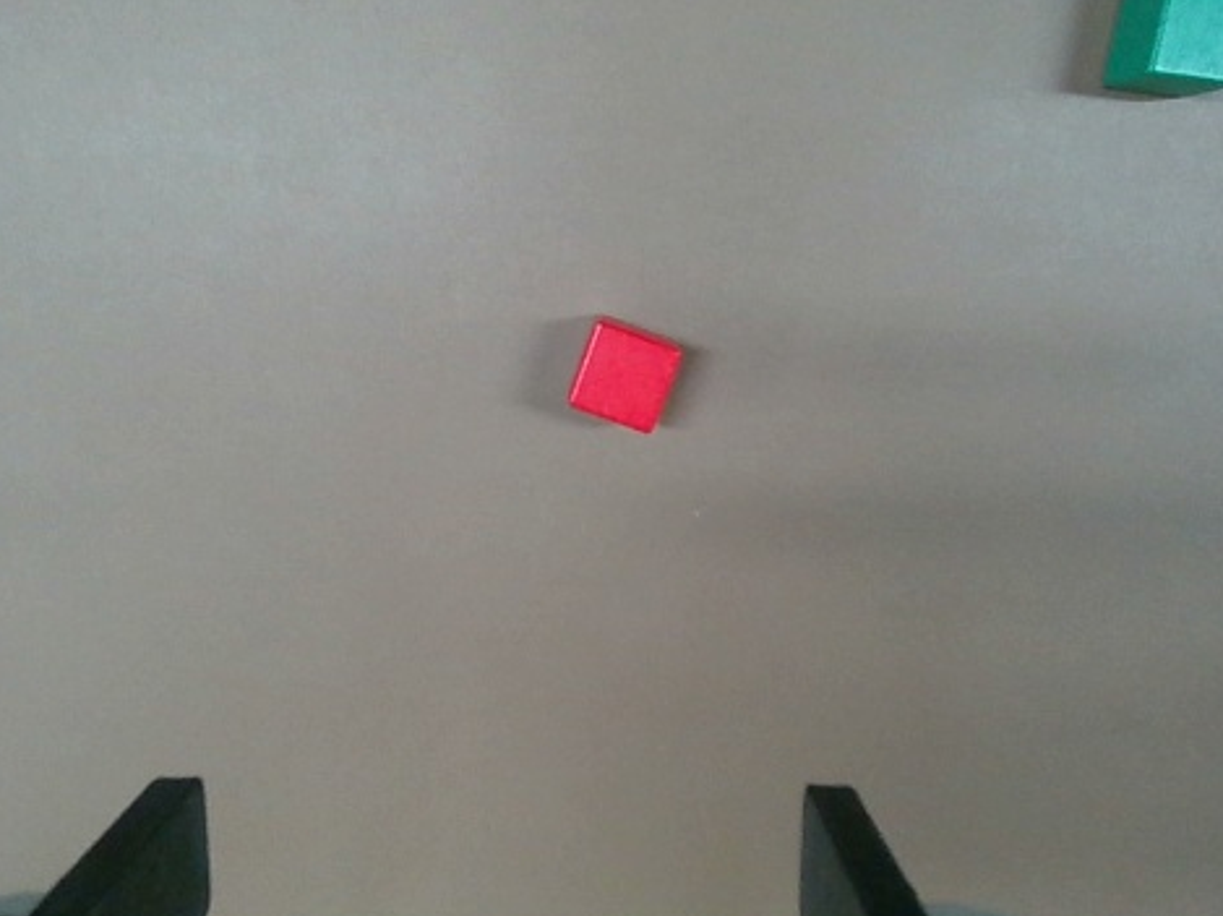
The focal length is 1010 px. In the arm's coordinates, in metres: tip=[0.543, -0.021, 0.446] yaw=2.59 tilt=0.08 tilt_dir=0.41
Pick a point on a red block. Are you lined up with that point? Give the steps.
Red block: at (627, 369)
Going straight down, the gripper lands at: (586, 451)
Offset right in the picture ≈ 0.025 m
Offset up in the picture ≈ 0.052 m
Picture right, in the arm's axes = (cos(yaw), sin(yaw)) = (cos(2.59), sin(2.59)) = (-0.852, 0.524)
Picture up, in the arm's axes = (-sin(yaw), cos(yaw)) = (-0.524, -0.852)
Move = offset right * picture right + offset up * picture up = 0.025 * (-0.852, 0.524) + 0.052 * (-0.524, -0.852) = (-0.049, -0.031) m
New position = tip + move = (0.543, -0.021) + (-0.049, -0.031) = (0.494, -0.052) m
Length of the move = sqrt((-0.049)^2 + (-0.031)^2) = 0.058 m
Lined up (within 0.02 m)? 0.058 >= 0.02, so no
